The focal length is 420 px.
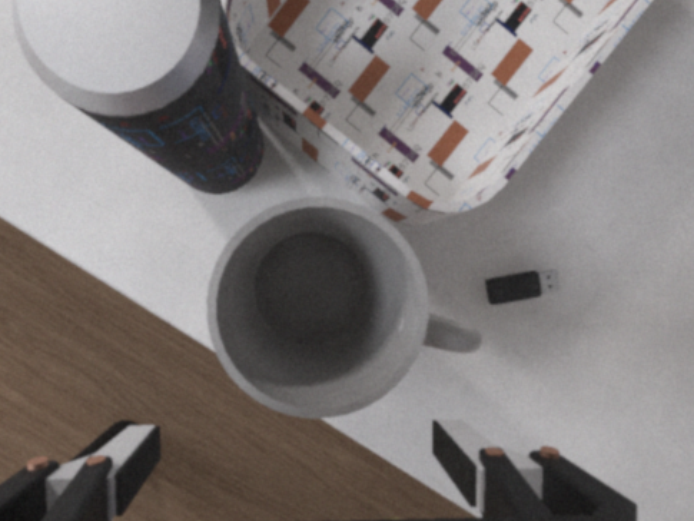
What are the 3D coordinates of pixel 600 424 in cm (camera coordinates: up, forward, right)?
(-9.8, 25.8, 14.9)

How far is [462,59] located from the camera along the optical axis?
0.812 ft

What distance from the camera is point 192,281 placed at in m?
0.23

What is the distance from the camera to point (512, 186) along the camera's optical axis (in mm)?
253

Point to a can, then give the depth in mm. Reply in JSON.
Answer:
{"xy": [142, 53], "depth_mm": 102}

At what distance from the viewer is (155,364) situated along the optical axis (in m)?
0.83

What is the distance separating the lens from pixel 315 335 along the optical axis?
23.6cm

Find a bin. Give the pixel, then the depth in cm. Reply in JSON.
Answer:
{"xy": [429, 52], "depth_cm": 24.6}

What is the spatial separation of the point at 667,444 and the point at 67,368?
95.7cm

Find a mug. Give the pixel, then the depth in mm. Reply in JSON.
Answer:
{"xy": [322, 308], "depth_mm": 236}

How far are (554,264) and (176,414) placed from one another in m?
0.82

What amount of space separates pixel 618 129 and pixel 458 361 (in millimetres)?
161

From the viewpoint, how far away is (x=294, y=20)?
0.778ft

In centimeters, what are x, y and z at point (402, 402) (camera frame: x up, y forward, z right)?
(-8.5, 24.5, 3.2)

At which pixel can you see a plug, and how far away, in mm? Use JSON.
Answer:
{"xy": [521, 286], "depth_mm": 243}

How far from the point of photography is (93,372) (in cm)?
81.5

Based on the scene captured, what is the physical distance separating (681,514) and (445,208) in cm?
24.9

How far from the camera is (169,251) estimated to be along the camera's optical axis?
0.23 m
